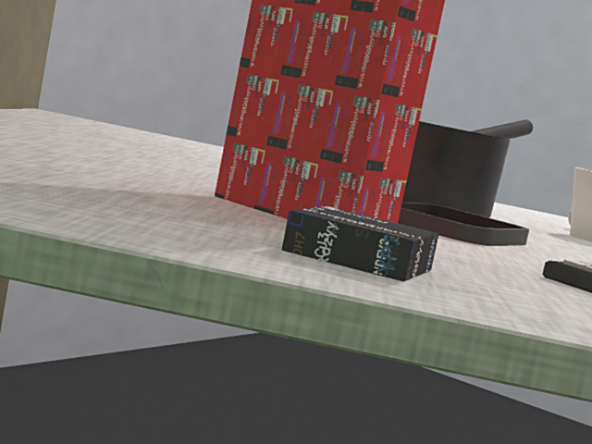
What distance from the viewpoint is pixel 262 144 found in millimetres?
869

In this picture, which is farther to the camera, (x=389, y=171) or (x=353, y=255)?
(x=389, y=171)

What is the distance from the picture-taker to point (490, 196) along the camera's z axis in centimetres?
123.5

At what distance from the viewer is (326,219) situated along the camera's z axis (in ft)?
2.197

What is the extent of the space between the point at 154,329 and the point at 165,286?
134.59 inches

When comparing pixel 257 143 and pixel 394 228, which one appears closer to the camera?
pixel 394 228

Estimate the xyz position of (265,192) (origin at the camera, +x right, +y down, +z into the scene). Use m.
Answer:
(-0.025, -0.024, 0.865)

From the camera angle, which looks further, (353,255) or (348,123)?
(348,123)

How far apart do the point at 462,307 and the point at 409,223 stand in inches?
14.47

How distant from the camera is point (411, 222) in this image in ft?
3.180

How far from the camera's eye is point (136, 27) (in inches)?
137.63

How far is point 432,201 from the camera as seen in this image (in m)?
1.199

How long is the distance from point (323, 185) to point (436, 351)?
0.280 metres

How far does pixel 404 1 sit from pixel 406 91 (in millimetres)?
70

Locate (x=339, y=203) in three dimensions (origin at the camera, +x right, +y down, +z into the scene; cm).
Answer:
(3.4, -1.5, 81.4)

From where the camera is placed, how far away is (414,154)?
47.14 inches

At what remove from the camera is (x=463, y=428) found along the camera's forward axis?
3714mm
